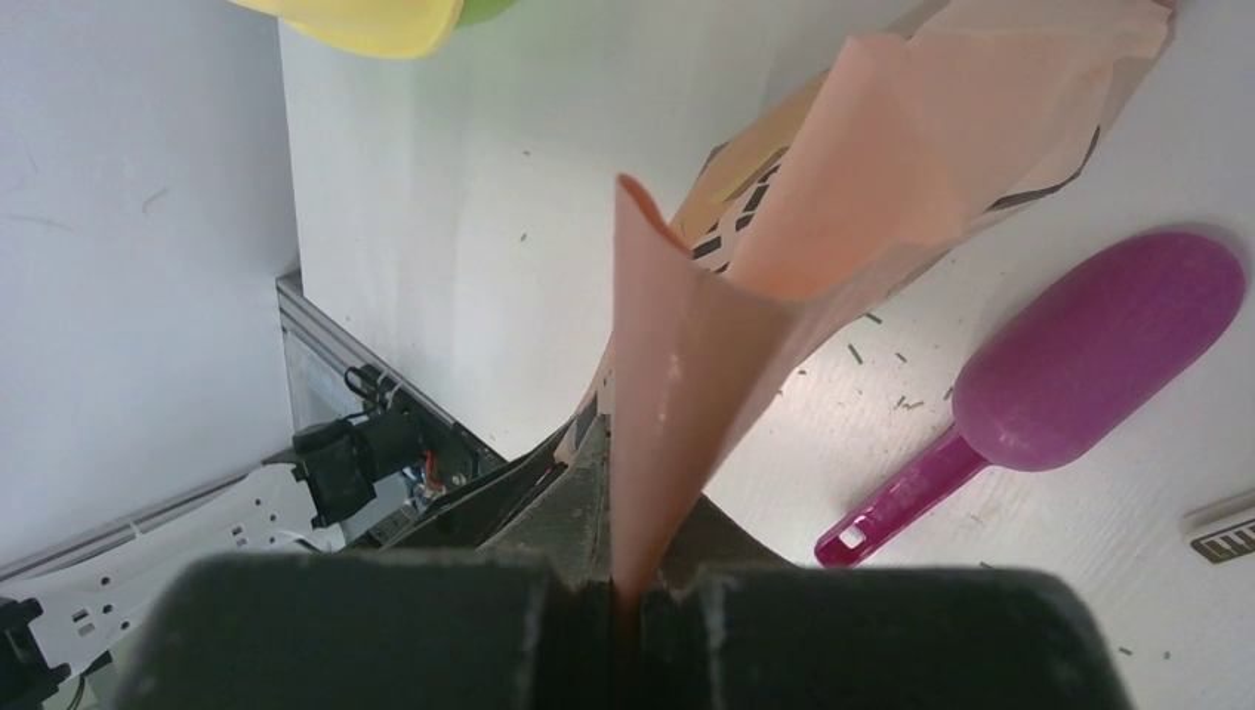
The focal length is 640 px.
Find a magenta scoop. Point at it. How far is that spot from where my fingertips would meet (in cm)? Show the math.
Where the fingertips would meet: at (625, 428), depth ≈ 14.9 cm
Magenta scoop: at (1138, 309), depth ≈ 24.4 cm
Forward = object depth - fingertip depth = 24.4 - 14.9 = 9.5 cm
Right of the fingertips ≈ 19.7 cm
Down from the fingertips ≈ -3.5 cm
Distance = √(forward² + right² + down²) = √(9.5² + 19.7² + (-3.5)²) = 22.1 cm
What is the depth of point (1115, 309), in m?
0.25
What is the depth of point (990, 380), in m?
0.28
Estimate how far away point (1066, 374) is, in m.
0.25
